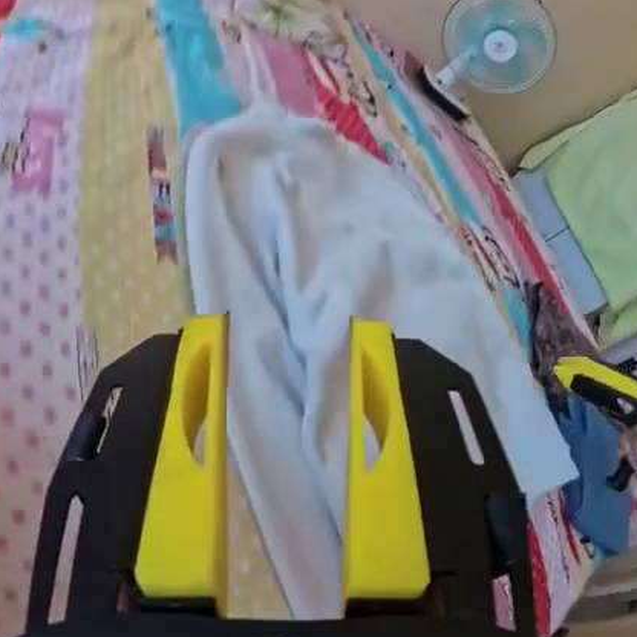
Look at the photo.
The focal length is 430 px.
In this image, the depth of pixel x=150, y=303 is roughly 0.332 m.
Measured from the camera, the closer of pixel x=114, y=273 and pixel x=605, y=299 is pixel x=114, y=273.
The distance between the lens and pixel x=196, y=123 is 0.482 m.
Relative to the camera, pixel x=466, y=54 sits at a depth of 1.207 m.
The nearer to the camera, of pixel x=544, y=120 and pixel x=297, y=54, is pixel x=297, y=54.
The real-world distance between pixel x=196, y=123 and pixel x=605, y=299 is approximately 2.038 m.
